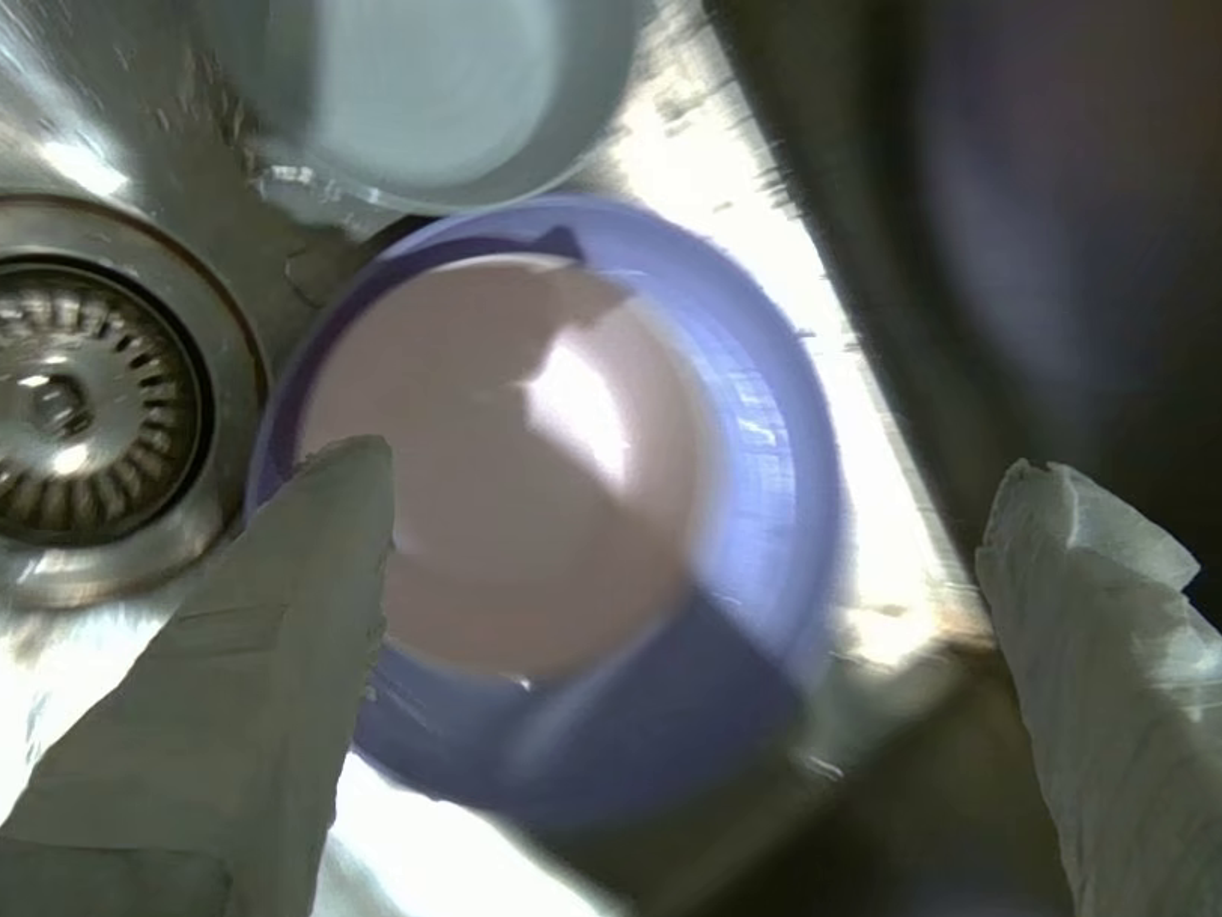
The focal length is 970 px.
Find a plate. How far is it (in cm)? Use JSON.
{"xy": [753, 511], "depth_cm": 35.5}
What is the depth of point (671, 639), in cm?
35.9
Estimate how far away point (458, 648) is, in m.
0.336
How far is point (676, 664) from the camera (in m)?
0.359
